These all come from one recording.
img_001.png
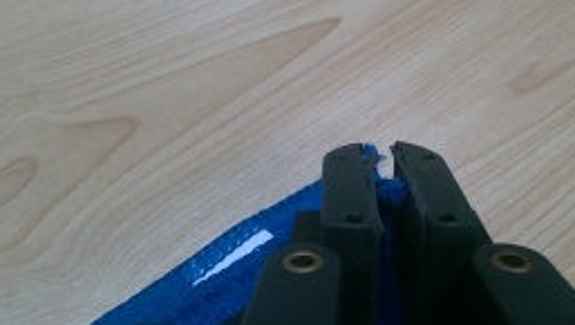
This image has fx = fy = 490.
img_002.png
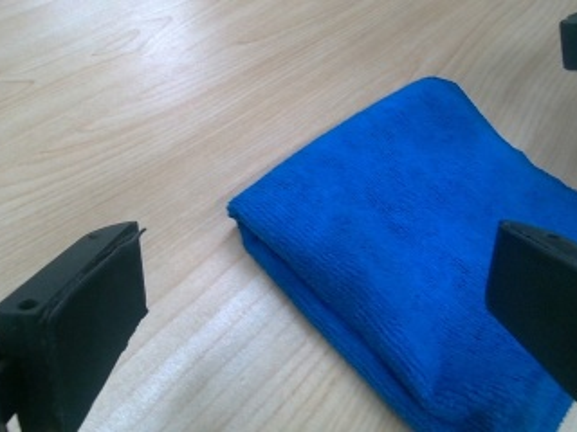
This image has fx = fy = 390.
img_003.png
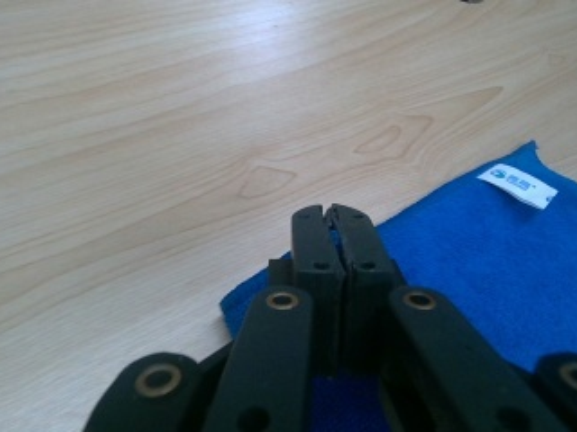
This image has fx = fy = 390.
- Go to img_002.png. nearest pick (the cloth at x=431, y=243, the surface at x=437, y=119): cloth at x=431, y=243
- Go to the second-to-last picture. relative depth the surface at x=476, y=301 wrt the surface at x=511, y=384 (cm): 2
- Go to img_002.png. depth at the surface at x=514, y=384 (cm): 14
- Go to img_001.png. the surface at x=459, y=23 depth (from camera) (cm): 17
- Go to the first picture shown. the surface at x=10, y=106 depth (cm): 13
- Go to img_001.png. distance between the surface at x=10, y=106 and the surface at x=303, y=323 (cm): 11
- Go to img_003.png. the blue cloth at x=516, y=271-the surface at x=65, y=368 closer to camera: surface at x=65, y=368
